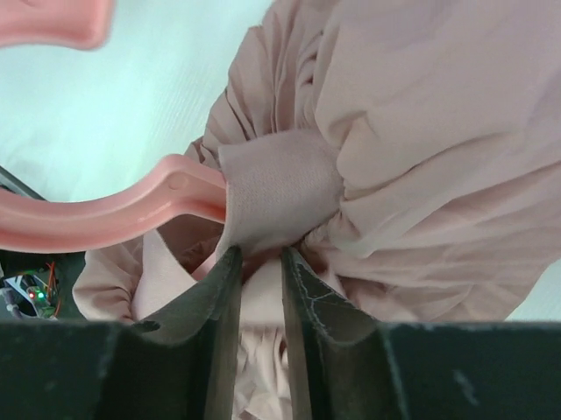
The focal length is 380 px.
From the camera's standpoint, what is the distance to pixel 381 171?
0.16 m

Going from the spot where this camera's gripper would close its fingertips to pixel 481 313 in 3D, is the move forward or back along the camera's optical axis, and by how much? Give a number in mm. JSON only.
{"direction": "forward", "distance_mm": 92}

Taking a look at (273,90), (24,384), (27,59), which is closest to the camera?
(24,384)

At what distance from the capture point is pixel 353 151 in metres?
0.16

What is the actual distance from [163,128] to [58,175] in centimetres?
16.2

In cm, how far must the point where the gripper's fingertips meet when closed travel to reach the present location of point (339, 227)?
3.9

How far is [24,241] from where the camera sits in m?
0.10

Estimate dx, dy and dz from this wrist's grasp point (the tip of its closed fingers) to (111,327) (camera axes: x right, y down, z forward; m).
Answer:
(-0.011, -0.004, -0.107)

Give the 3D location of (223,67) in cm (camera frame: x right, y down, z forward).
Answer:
(-5.7, -14.1, 37.4)

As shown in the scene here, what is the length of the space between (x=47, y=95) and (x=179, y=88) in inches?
7.28

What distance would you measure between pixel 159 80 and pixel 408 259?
1.060 ft

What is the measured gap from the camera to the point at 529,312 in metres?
0.31

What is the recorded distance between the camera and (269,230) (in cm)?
14.6

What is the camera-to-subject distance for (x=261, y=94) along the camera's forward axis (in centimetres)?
30.0

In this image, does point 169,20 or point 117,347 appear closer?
point 117,347

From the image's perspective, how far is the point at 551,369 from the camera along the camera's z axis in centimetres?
3.3

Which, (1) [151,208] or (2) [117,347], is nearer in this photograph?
(2) [117,347]

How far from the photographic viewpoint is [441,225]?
0.619 ft

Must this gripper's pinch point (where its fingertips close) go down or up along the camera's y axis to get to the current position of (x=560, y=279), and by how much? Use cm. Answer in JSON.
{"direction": "down", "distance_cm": 3.7}

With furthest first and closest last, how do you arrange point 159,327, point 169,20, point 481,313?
point 169,20 → point 481,313 → point 159,327

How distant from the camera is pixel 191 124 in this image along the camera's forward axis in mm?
390

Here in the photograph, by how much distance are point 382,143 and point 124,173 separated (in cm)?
34.0

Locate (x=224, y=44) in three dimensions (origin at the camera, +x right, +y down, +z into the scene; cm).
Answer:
(-5.5, -16.4, 37.1)

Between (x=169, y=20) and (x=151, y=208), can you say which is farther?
(x=169, y=20)

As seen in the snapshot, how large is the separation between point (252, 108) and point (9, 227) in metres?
0.23

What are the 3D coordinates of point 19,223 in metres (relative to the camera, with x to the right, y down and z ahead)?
(-0.069, 0.004, 0.096)

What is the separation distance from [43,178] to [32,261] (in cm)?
10.4
